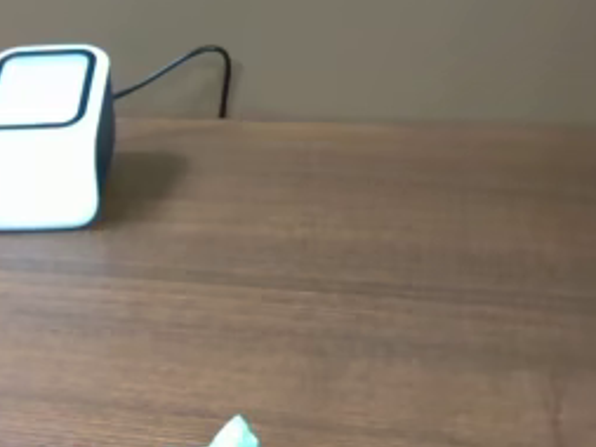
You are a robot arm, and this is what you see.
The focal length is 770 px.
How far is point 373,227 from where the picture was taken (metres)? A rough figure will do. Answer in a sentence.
From the lens, point 373,227 is about 0.49 m away.
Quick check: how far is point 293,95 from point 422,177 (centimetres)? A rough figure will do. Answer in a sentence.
The segment joining point 293,95 and point 422,177 has a length of 14 cm.
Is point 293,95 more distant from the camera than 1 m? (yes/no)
No.
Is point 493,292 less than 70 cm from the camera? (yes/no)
Yes.
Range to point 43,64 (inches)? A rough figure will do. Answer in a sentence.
Seen from the camera, point 43,64 lies at a depth of 20 in.
